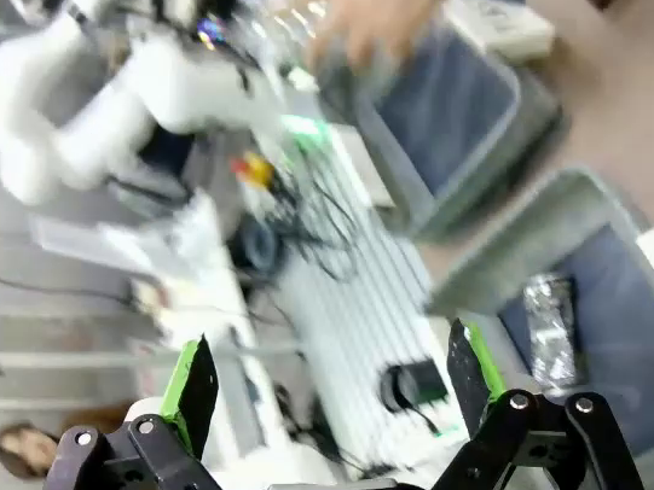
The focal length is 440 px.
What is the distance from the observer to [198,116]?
0.855m

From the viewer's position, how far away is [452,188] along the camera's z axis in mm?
417

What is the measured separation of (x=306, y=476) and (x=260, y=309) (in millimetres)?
773

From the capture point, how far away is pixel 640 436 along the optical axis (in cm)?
31.6

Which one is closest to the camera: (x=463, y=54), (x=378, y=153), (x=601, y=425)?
(x=601, y=425)

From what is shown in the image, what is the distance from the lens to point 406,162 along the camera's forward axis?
58.0 centimetres

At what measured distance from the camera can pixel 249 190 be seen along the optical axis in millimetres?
1210

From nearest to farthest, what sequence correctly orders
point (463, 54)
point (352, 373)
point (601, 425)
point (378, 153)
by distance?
point (601, 425) → point (463, 54) → point (378, 153) → point (352, 373)

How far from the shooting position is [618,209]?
11.11 inches

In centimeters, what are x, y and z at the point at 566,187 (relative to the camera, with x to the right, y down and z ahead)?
(21.0, -4.9, 34.7)

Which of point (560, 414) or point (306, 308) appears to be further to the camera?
point (306, 308)

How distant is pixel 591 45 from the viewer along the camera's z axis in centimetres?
37.5

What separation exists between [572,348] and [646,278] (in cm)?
9.6

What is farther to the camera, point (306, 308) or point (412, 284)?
point (306, 308)

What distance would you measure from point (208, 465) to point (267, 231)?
0.702m

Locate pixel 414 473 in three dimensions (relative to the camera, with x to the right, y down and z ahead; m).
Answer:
(0.112, 0.290, 0.503)

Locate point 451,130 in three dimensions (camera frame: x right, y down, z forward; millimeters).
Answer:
(153, -140, 518)

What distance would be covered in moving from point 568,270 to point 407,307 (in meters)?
0.391

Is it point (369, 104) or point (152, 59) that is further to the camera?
point (152, 59)

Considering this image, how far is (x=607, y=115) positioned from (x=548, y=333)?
0.225 m

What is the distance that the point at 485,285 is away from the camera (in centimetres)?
44.8

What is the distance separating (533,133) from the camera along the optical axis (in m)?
0.393

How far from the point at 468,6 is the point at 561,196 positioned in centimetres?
22.4
